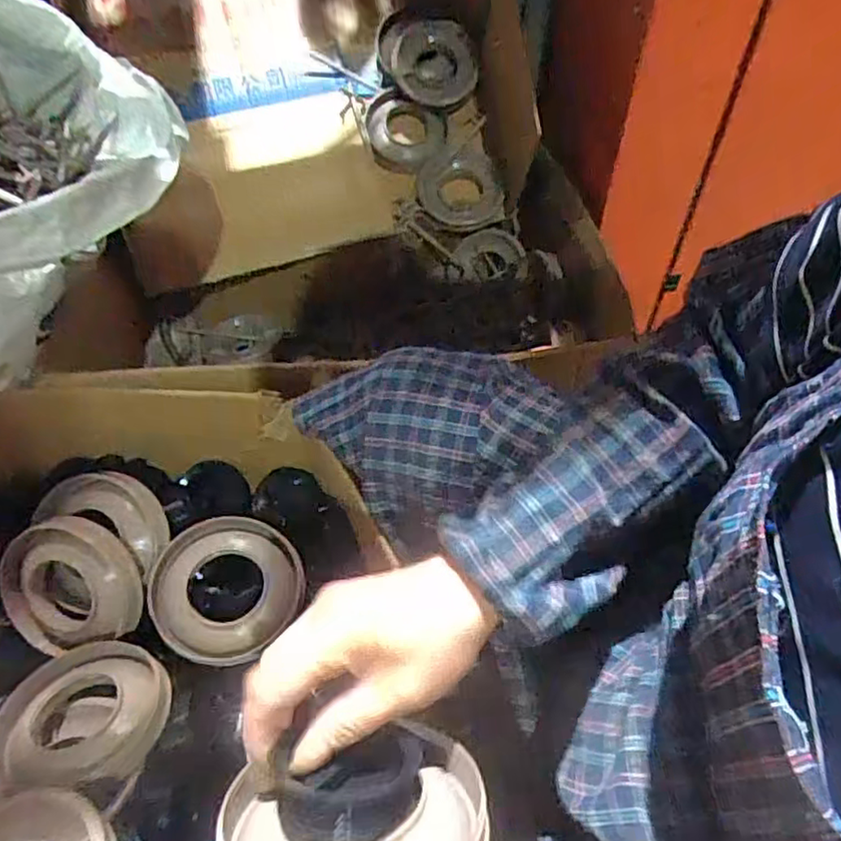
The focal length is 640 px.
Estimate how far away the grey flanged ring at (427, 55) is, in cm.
96.9
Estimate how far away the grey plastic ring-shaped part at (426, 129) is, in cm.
97.3
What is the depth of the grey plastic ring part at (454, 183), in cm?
95.7
